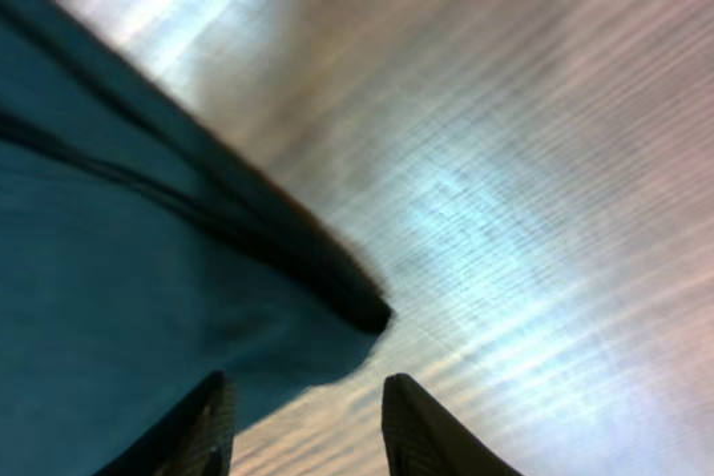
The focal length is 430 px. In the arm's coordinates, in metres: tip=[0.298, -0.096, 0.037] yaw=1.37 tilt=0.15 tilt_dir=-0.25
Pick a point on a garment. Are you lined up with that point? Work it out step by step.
Garment: at (73, 298)
Spot straight below the gripper: (308, 270)
Offset right in the picture: about -0.079 m
Offset up in the picture: about -0.014 m
Picture right, in the arm's axes = (cos(yaw), sin(yaw)) = (cos(1.37), sin(1.37)) = (0.199, 0.980)
Picture up, in the arm's axes = (-sin(yaw), cos(yaw)) = (-0.980, 0.199)
Move = offset right * picture right + offset up * picture up = -0.079 * (0.199, 0.980) + (-0.014) * (-0.980, 0.199) = (-0.002, -0.080) m
Goal = tip + move = (0.298, -0.096) + (-0.002, -0.080) = (0.296, -0.176) m
Length of the move = sqrt((-0.002)^2 + (-0.080)^2) = 0.080 m
Lined up (within 0.02 m)? 0.080 >= 0.02, so no
